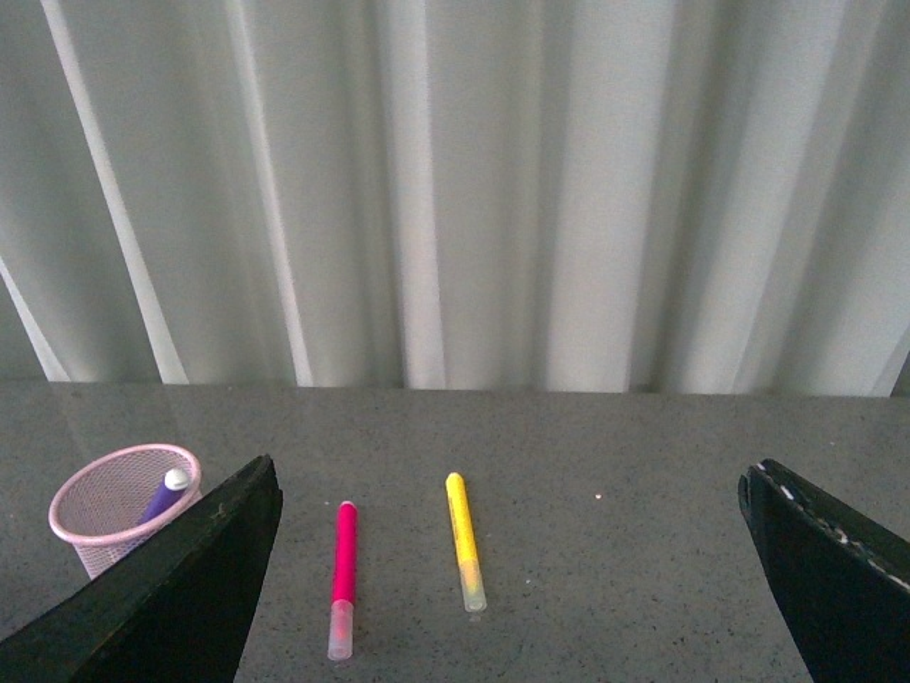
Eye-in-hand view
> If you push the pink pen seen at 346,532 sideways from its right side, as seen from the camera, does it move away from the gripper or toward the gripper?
away from the gripper
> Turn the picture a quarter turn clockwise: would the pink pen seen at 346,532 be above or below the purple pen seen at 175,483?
below
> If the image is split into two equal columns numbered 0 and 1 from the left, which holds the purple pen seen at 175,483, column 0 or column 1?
column 0
